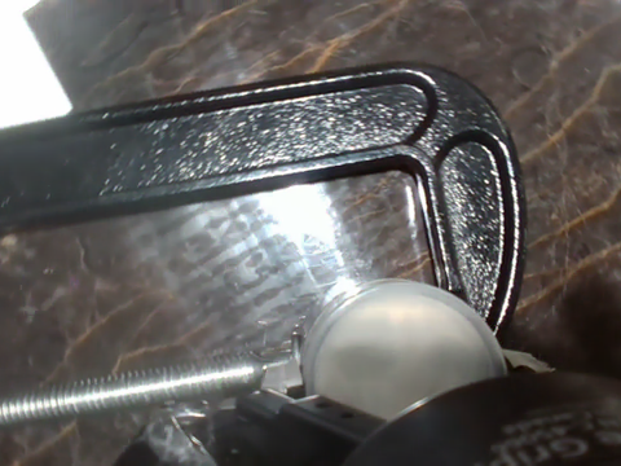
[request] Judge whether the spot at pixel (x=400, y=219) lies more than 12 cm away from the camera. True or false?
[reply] True.
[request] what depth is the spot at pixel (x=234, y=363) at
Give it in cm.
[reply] 24.8 cm.
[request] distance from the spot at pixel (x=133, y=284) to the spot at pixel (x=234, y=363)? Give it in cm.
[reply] 6.1 cm.
